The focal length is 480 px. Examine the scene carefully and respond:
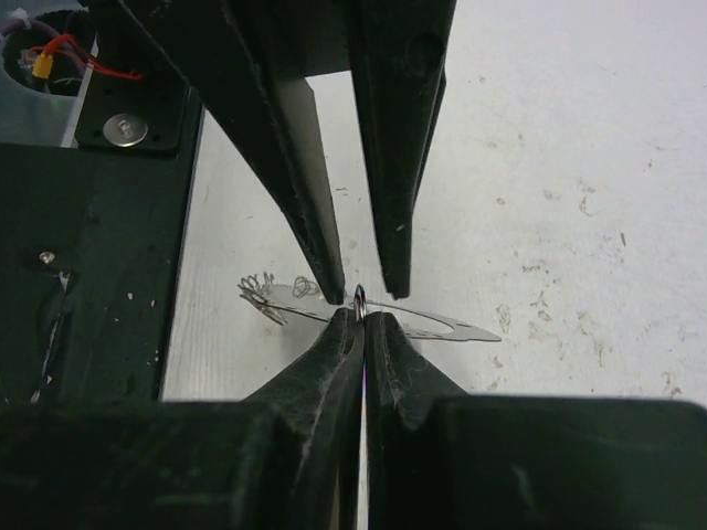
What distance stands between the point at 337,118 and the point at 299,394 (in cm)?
34.8

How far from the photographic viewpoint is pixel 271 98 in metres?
0.109

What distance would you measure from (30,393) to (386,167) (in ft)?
0.874

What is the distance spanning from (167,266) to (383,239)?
23.0cm

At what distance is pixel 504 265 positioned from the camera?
14.29 inches

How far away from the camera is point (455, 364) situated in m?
0.323

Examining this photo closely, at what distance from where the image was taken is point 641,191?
16.49 inches

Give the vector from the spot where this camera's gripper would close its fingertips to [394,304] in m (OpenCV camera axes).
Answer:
(0.026, 0.009, 0.186)

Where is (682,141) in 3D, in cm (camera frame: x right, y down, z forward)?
(32.6, -12.2, 45.7)

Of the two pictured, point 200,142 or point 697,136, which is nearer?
point 200,142

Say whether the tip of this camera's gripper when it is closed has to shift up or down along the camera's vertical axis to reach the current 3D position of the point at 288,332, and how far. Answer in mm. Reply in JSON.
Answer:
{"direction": "down", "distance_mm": 26}

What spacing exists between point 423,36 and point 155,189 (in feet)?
0.960

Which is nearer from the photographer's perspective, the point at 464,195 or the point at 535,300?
the point at 535,300

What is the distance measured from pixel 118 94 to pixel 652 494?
420 millimetres

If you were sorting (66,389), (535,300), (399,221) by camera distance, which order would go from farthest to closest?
(535,300), (66,389), (399,221)

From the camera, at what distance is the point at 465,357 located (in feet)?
1.070

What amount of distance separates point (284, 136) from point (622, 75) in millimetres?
505

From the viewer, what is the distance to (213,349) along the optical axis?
304 mm

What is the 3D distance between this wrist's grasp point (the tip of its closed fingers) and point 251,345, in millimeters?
176

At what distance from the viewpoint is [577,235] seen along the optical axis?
386mm

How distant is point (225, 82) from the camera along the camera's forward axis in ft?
0.345

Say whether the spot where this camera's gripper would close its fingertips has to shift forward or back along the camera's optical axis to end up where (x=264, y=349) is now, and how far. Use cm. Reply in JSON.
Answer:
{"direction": "forward", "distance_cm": 15.9}

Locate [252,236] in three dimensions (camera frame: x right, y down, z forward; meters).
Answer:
(-0.071, -0.020, 0.343)

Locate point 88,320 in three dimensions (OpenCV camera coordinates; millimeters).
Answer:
(-162, 34, 300)

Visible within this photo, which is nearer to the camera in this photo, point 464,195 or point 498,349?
point 498,349

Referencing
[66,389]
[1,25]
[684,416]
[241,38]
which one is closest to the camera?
[684,416]

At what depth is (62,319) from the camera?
29.8cm
